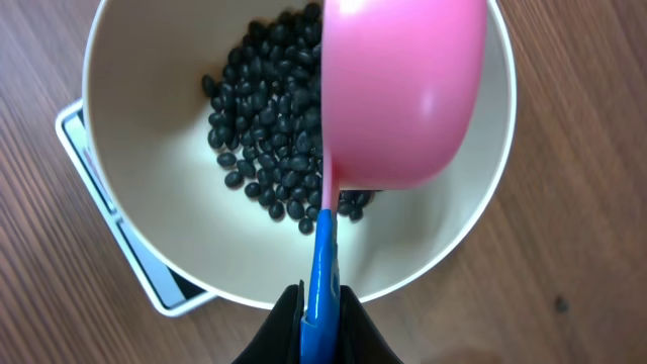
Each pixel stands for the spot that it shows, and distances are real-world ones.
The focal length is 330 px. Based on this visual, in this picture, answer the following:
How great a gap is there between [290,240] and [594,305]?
0.761 ft

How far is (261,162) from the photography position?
18.7 cm

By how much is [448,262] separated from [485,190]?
0.123 metres

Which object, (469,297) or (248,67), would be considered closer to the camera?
(248,67)

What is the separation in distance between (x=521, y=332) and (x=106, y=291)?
0.983 feet

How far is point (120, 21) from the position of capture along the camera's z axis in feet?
0.428

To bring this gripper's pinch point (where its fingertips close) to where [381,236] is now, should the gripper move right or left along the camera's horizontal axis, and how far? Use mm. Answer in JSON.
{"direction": "right", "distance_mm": 31}

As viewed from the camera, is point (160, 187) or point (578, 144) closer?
point (160, 187)

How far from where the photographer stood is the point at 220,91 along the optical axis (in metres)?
0.185

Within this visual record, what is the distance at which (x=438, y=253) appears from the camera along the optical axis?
0.129 m

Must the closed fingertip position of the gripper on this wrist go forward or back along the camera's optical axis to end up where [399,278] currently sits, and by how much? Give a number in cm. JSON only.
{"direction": "forward", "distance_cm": 3.5}

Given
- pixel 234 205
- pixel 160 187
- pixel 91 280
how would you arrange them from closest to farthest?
pixel 160 187 < pixel 234 205 < pixel 91 280

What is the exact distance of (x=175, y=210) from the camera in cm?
15.0

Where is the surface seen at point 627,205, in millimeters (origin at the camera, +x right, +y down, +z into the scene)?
(222, 17, 235)

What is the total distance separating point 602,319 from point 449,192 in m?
0.202

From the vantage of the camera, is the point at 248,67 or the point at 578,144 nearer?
the point at 248,67

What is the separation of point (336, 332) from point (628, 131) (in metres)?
0.280

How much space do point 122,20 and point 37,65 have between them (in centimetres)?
15.0

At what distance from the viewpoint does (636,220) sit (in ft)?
0.772

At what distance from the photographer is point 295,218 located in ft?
0.613

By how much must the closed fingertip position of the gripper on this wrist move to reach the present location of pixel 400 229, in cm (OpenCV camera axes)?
(3.9, -1.2, 6.4)

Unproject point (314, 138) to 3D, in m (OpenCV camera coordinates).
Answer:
(-0.003, -0.025, 0.190)

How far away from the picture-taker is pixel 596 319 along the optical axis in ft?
0.778

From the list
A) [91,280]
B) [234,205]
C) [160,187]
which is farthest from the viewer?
[91,280]

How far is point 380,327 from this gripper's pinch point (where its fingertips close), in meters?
0.162

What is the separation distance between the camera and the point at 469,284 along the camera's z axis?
9.24 inches

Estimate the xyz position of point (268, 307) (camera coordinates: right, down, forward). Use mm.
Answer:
(-20, 49, 127)
